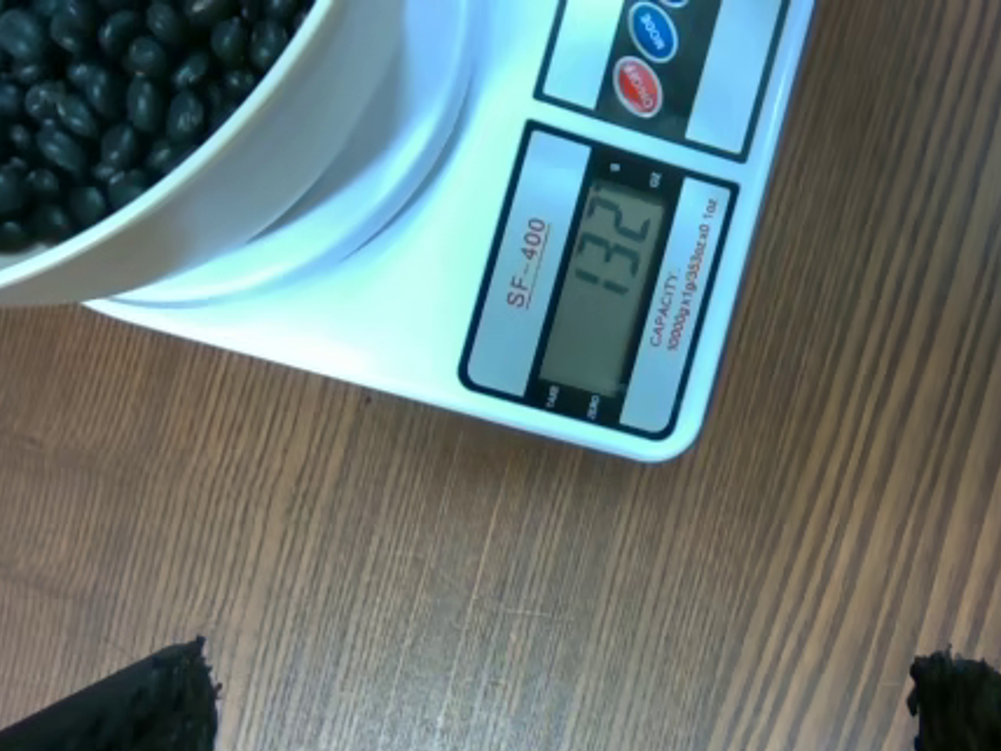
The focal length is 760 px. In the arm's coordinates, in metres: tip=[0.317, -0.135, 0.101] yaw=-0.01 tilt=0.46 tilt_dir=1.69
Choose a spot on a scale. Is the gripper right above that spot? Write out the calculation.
Scale: pixel (496, 277)
Going straight down, the gripper lands at: (607, 547)
Error right in the picture ≈ -0.027 m
Error up in the picture ≈ 0.070 m
Picture right, in the arm's axes = (cos(yaw), sin(yaw)) = (cos(-0.01), sin(-0.01)) = (1.000, -0.010)
Picture up, in the arm's axes = (-sin(yaw), cos(yaw)) = (0.010, 1.000)
Move = error right * picture right + error up * picture up = -0.027 * (1.000, -0.010) + 0.070 * (0.010, 1.000) = (-0.026, 0.070) m
Target = tip + move = (0.317, -0.135) + (-0.026, 0.070) = (0.291, -0.065) m
Distance to move = sqrt((-0.026)^2 + 0.070^2) = 0.075 m
Lined up (within 0.02 m)? 0.075 >= 0.02, so no
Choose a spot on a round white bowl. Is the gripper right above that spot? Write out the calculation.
Round white bowl: pixel (211, 207)
Going straight down, the gripper lands at: (607, 547)
Error right in the picture ≈ -0.059 m
Error up in the picture ≈ 0.067 m
Picture right, in the arm's axes = (cos(yaw), sin(yaw)) = (cos(-0.01), sin(-0.01)) = (1.000, -0.010)
Picture up, in the arm's axes = (-sin(yaw), cos(yaw)) = (0.010, 1.000)
Move = error right * picture right + error up * picture up = -0.059 * (1.000, -0.010) + 0.067 * (0.010, 1.000) = (-0.058, 0.068) m
Target = tip + move = (0.317, -0.135) + (-0.058, 0.068) = (0.259, -0.067) m
Distance to move = sqrt((-0.058)^2 + 0.068^2) = 0.089 m
Lined up (within 0.02 m)? 0.089 >= 0.02, so no
